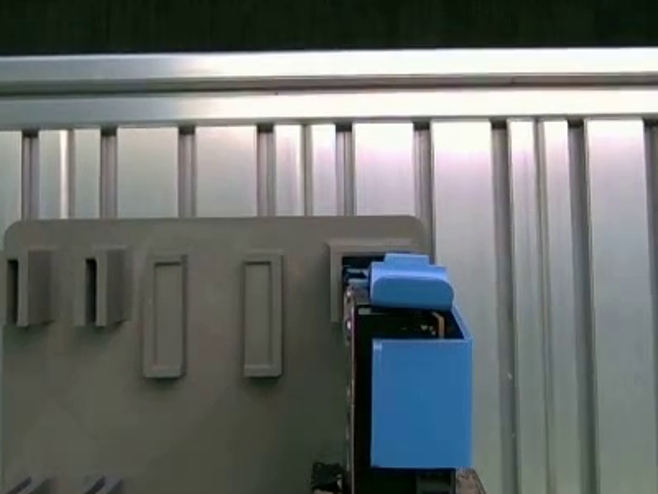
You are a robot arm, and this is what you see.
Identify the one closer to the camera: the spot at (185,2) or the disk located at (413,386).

the disk located at (413,386)

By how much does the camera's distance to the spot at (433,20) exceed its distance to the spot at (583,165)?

79.8 cm

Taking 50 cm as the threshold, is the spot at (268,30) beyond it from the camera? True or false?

true

